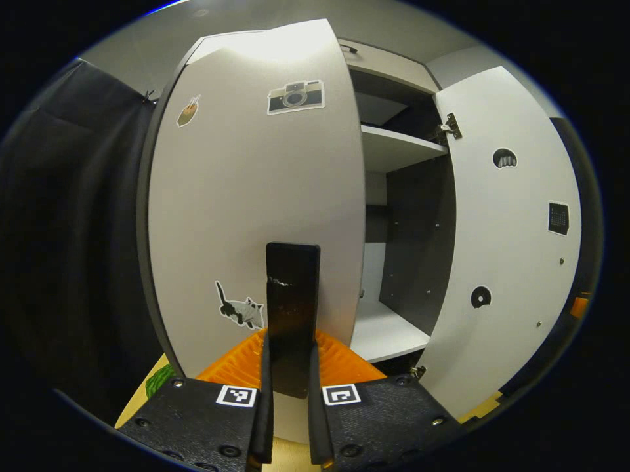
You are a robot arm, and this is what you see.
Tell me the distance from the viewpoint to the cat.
0.151 m
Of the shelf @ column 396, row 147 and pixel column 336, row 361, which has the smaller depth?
pixel column 336, row 361
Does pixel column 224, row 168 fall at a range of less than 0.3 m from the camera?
yes
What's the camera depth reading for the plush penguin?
I can't answer that: there isn't a plush penguin in the photo.
